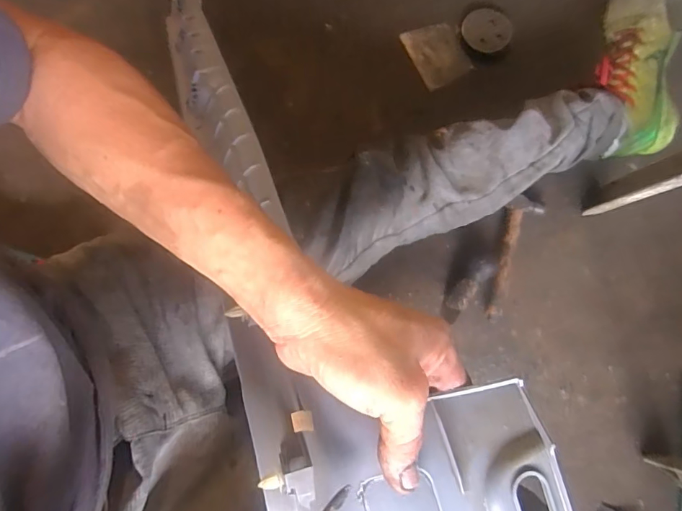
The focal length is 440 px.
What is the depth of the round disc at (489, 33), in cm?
75.4
